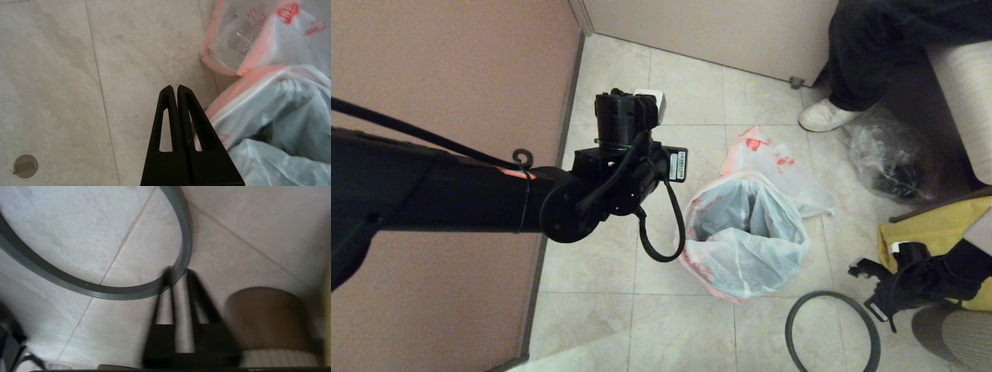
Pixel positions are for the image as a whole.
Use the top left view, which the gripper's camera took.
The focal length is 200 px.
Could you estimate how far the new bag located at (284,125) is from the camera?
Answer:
31.4 cm
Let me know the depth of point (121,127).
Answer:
52.6 cm
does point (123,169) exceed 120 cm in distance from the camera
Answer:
Nope
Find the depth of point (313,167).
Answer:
28.7 cm
